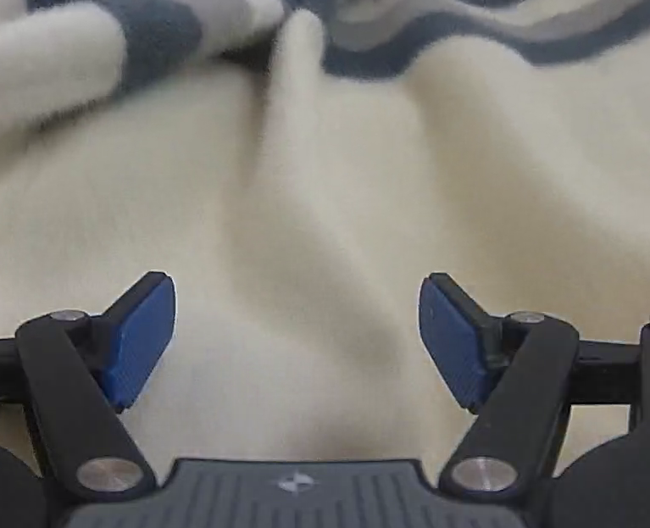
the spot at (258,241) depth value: 20.3 cm
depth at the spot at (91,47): 18.0 cm
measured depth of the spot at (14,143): 17.8 cm
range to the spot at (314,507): 6.2 cm
